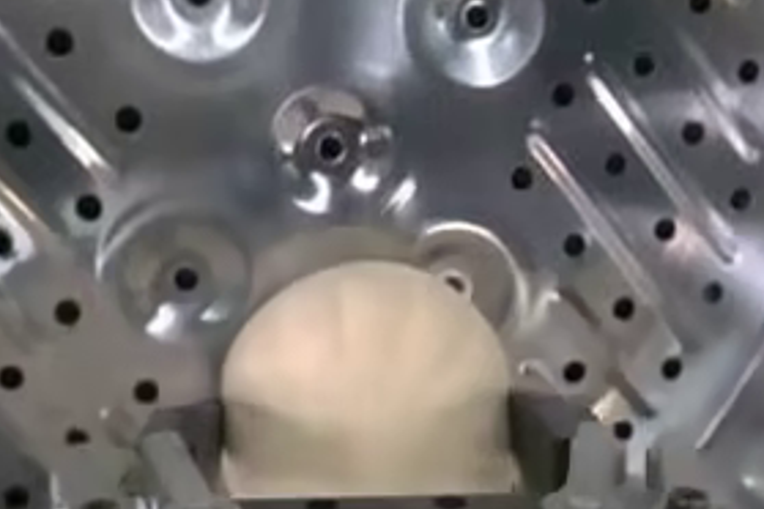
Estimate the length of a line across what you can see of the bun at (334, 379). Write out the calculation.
True span ≈ 7.4 cm
Edge pixels: (223, 379), (510, 379)
Span in the image = 510 - 223 = 287 px
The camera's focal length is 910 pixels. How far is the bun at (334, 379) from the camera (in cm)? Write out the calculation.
Distance = focal length * true span / span in the image = 910 * 7.4 / 287 = 23.5 cm
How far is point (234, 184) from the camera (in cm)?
23.3
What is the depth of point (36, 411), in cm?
23.6
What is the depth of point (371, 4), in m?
0.232
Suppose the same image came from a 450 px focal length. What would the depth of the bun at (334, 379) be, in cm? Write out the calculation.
Distance = focal length * true span / span in the image = 450 * 7.4 / 287 = 11.6 cm
